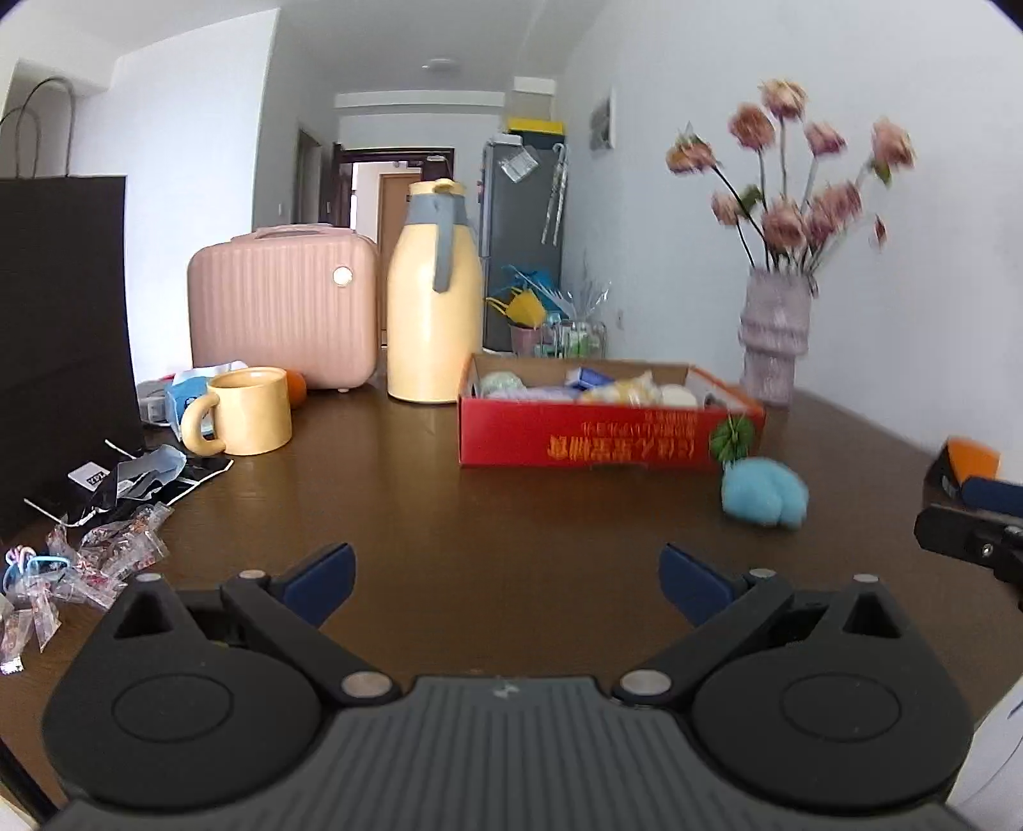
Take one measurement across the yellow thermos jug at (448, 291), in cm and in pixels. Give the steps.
Real size: about 13.5 cm
Endpoints: (386, 291), (482, 292)
Apparent size = sqrt((482 - 386)^2 + (292 - 291)^2) = 96 px
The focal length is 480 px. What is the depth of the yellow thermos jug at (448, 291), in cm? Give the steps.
Distance = focal length * real size / apparent size = 480 * 13.5 / 96 = 67.5 cm
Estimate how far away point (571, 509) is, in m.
0.399
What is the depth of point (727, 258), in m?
1.244
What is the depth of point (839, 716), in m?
0.042
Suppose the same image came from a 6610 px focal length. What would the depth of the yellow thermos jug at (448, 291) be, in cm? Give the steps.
Distance = focal length * real size / apparent size = 6610 * 13.5 / 96 = 929.5 cm
